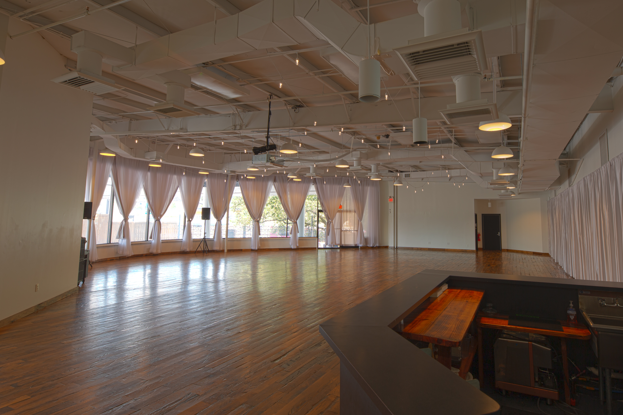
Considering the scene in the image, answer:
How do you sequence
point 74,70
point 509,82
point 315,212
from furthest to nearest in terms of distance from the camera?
1. point 315,212
2. point 509,82
3. point 74,70

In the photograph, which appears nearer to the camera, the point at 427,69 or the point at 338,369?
the point at 427,69

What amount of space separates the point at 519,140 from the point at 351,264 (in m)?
6.67

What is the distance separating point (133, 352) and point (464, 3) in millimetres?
5141

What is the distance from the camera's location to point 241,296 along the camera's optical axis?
7.85m

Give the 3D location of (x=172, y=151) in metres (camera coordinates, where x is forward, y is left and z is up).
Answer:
(14.09, 4.94, 2.11)

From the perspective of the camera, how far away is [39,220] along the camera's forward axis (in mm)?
6853

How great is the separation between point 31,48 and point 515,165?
1231 centimetres

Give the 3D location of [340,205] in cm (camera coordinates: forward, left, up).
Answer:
(1911, -161, 13)

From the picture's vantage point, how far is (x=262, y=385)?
12.4 feet

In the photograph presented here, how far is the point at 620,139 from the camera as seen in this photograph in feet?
17.8

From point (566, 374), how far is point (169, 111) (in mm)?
6397

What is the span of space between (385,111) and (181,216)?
11652 mm

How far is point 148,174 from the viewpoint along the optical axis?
15.0 meters

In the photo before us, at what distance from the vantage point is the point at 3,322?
6.12 meters

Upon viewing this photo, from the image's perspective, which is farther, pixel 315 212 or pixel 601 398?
pixel 315 212

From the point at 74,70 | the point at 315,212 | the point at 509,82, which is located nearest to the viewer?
the point at 74,70

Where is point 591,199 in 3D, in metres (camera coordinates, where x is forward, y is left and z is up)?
(7.02, -5.90, 0.16)

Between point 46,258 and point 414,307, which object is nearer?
point 414,307

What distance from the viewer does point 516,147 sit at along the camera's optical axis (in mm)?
11068

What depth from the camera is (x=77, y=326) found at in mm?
6019

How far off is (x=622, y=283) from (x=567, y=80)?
2.16 metres

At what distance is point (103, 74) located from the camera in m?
7.53
